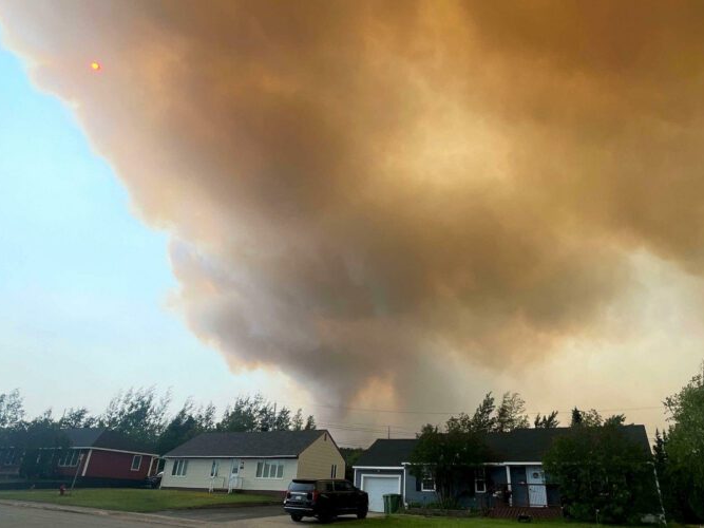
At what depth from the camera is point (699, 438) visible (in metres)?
23.0

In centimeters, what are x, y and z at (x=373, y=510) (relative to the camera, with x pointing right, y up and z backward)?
(176, -1924, -3557)

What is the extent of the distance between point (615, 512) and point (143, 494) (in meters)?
31.3

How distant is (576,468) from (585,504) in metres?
1.79

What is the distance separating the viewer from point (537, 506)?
1147 inches

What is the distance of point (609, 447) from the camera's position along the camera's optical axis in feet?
78.7

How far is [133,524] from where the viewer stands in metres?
18.1

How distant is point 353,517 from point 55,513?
1400cm

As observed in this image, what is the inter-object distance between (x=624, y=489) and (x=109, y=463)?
54.8 meters

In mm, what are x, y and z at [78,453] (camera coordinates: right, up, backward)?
(-31334, -21965, -55384)

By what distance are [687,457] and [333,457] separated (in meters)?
33.2

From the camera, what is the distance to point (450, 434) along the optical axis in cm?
3132

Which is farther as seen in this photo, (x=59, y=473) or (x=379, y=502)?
(x=59, y=473)

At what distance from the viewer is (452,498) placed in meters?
30.7

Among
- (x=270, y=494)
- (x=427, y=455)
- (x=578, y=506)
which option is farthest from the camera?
(x=270, y=494)

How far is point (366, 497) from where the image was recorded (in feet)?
82.9

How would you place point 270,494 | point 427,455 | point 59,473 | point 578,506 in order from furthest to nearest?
point 59,473
point 270,494
point 427,455
point 578,506

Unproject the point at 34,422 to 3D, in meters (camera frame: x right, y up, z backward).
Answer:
(-42.07, -21.27, -64.38)

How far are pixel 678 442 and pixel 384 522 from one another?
54.9 feet

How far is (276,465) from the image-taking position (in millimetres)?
42459

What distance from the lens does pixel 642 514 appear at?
2328cm

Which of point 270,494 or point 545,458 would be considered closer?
point 545,458

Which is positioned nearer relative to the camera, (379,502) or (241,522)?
(241,522)
